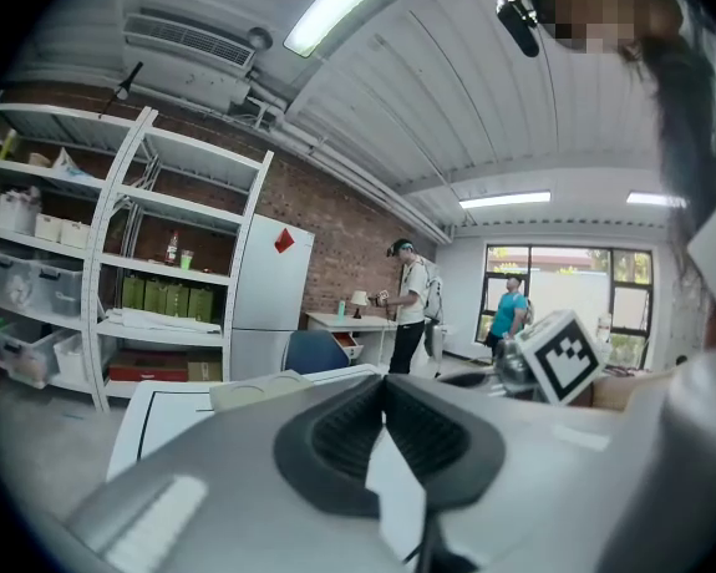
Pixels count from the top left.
### Estimate the true distance between the point at (452, 136) and the point at (391, 329). Use metres.
Roughly 2.46m.

### From this vantage point, how far off is the point at (344, 148), in metres?
It's 2.20m away.

### Give the depth of the point at (325, 260) relative to the camera. Use metres.
That's 2.41m.

